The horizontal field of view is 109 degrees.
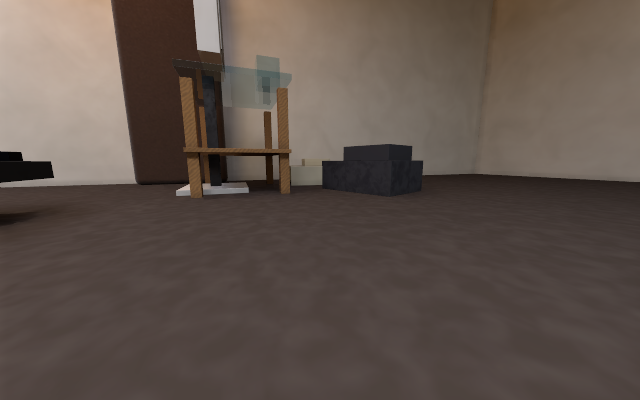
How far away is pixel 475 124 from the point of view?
307.1 cm

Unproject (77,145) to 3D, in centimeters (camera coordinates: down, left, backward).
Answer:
(-41.1, 182.7, -172.7)

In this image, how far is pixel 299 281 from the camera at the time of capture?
343mm

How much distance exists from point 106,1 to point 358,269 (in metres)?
2.575

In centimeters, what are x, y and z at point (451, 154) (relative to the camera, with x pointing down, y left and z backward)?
(-59.7, -172.6, -300.9)

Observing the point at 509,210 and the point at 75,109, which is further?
the point at 75,109

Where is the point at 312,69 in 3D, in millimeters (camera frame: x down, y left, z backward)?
(-1270, 73, -2231)

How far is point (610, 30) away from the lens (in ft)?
6.537

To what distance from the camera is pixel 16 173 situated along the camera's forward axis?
68.7 cm

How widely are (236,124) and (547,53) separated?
128.41 inches

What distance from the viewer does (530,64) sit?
99.82 inches

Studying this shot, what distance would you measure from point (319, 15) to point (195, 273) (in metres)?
2.607

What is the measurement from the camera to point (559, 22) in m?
2.294

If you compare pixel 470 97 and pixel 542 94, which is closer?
pixel 542 94

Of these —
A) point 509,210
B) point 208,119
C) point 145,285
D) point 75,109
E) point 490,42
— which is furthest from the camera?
point 490,42

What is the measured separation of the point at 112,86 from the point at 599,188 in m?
3.475

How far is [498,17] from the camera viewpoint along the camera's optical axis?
2.806 meters

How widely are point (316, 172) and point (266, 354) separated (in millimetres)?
1531

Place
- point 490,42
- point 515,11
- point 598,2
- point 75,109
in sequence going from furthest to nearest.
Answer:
point 490,42 → point 515,11 → point 598,2 → point 75,109

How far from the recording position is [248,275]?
1.185ft

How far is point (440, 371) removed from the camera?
0.642ft

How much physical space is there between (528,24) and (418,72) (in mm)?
1261

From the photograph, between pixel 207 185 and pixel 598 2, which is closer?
pixel 207 185
